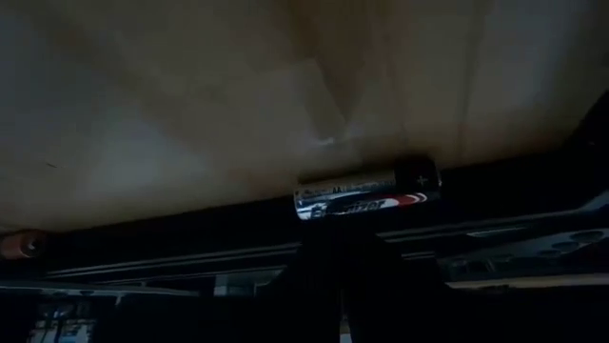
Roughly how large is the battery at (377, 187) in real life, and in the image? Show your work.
True size ≈ 4.9 cm
Edge pixels: (295, 204), (438, 176)
Size in the image = √((438 - 295)² + (204 - 176)²) = 146 px
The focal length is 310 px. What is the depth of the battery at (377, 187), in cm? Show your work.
Depth = focal length · true size / size in the image = 310 · 4.9 / 146 = 10.4 cm
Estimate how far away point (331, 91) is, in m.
0.074
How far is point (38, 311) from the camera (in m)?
0.242
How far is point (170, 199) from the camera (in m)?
0.130
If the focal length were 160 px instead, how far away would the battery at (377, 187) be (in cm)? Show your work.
Depth = focal length · true size / size in the image = 160 · 4.9 / 146 = 5.4 cm
